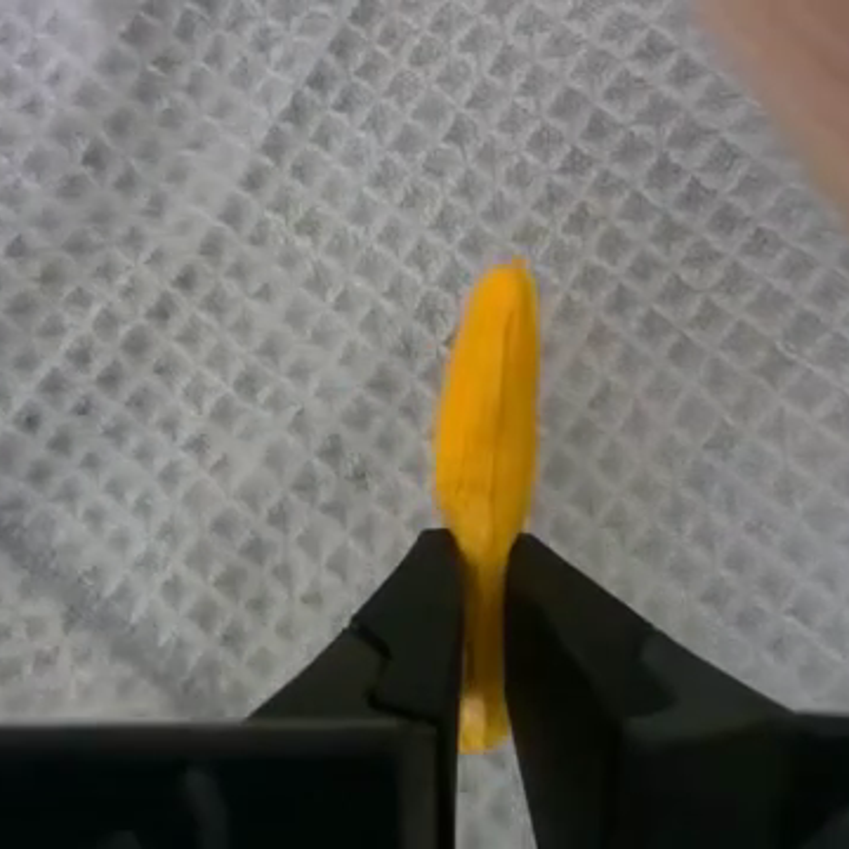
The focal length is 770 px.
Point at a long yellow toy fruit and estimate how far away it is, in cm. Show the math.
Position in the image: (486, 425)
Opposite edges: (437, 504), (529, 507)
Span in pixels = √((529 − 437)² + (507 − 504)²) = 92 px
True span ≈ 1.3 cm
Distance = focal length × true span ÷ span in pixels = 770 × 1.3 ÷ 92 = 10.9 cm
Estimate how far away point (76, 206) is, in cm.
14.3
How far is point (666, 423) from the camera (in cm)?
13.3
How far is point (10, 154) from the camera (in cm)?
14.3
